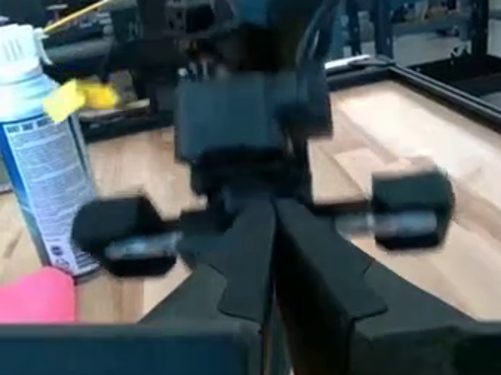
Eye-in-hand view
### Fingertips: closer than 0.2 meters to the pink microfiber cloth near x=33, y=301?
nope

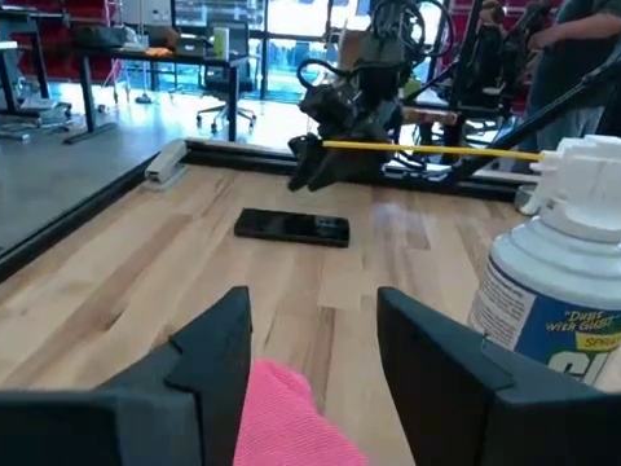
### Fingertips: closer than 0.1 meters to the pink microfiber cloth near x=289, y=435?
nope

